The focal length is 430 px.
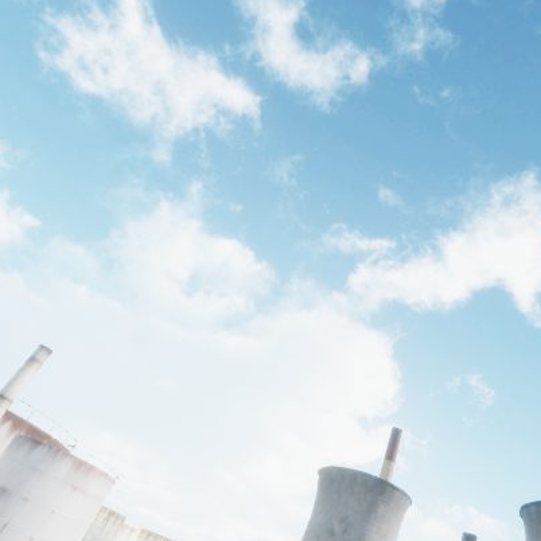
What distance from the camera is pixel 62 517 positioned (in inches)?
1841

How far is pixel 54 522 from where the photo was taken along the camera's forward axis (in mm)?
46085

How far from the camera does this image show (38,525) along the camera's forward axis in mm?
45142

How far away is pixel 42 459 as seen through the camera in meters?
48.4

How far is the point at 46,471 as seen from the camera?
157 ft

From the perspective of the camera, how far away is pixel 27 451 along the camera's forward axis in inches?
1932

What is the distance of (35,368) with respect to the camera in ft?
161

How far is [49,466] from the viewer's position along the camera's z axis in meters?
48.1

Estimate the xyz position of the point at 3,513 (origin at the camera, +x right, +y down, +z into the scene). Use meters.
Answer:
(-27.43, 25.82, 44.80)

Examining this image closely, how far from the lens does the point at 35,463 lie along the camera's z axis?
48087 millimetres
